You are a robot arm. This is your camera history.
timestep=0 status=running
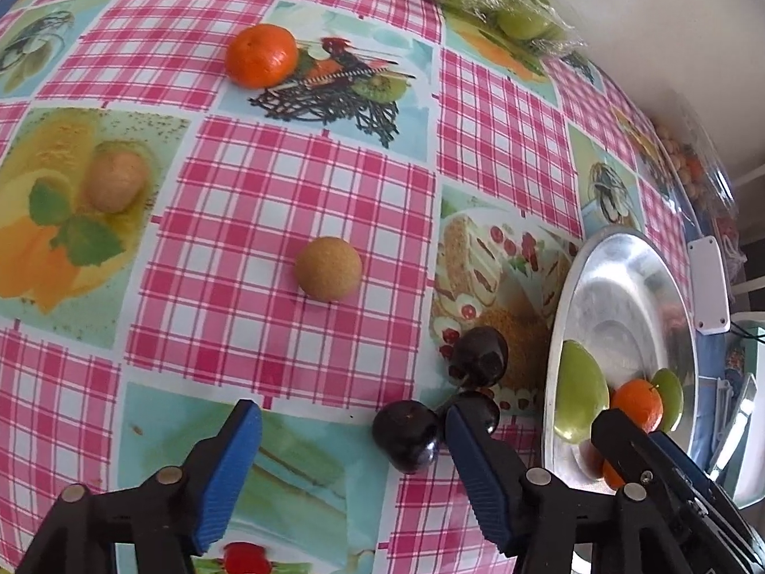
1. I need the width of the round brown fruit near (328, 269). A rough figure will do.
Probably around 26mm.
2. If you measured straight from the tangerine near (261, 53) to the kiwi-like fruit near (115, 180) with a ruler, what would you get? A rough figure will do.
roughly 90mm
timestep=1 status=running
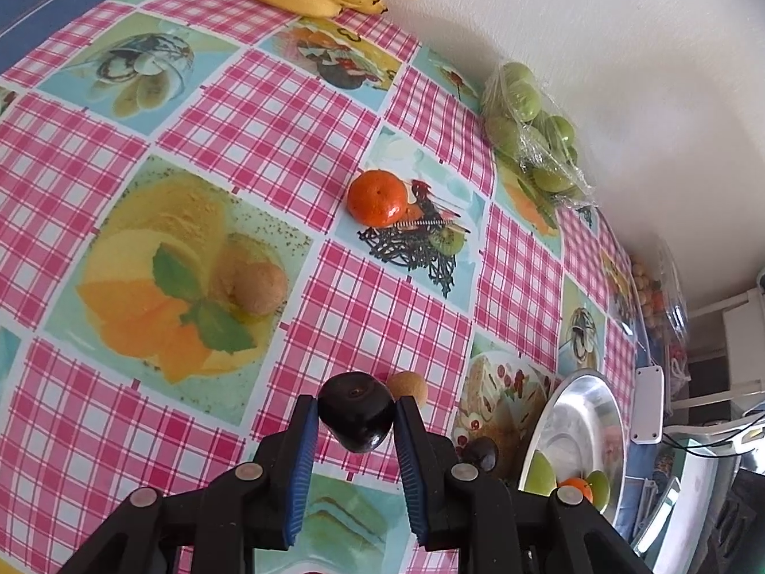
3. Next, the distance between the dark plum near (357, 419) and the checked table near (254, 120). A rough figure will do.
Roughly 200mm.
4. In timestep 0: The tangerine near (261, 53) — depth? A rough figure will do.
It's 131mm away.
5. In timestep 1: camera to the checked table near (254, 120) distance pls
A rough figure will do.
Roughly 206mm.
